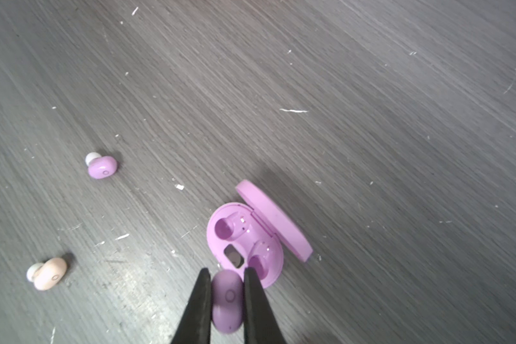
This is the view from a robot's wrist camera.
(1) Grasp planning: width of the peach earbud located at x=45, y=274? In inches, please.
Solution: Measured across, the peach earbud located at x=45, y=274 comes to 0.7 in.
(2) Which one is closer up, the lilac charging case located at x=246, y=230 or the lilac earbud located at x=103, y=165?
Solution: Between the lilac charging case located at x=246, y=230 and the lilac earbud located at x=103, y=165, the lens is nearest to the lilac charging case.
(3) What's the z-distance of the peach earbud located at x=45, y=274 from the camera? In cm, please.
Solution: The peach earbud located at x=45, y=274 sits 15.8 cm from the camera.
